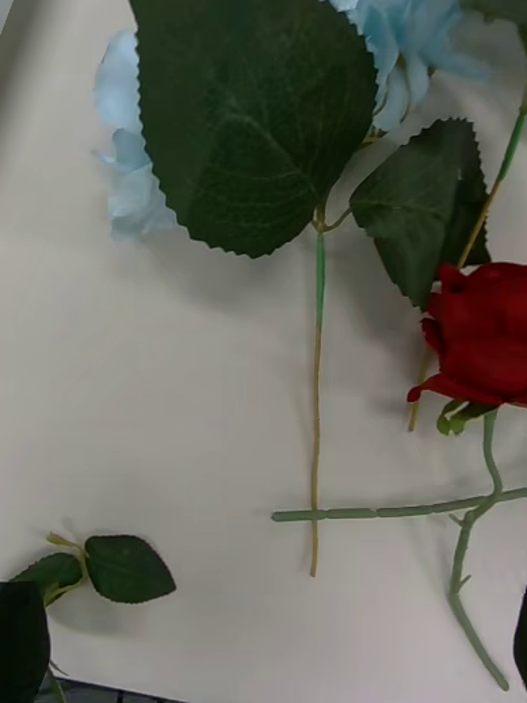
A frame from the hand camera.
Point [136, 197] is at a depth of 22cm.
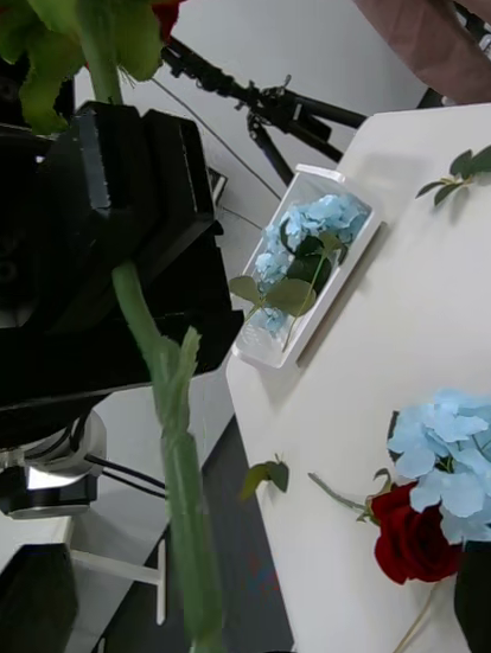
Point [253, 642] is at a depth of 190cm.
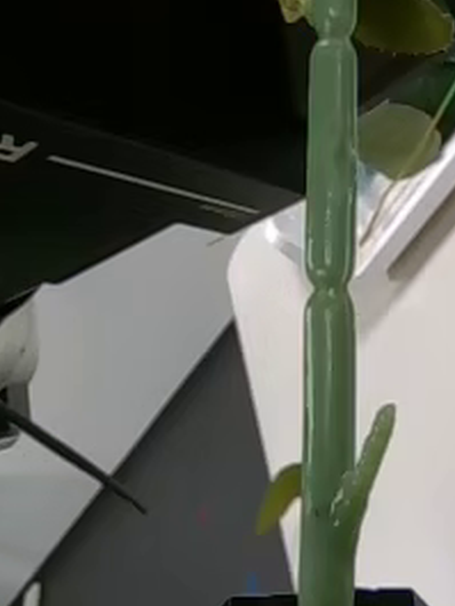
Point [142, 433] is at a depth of 320cm.
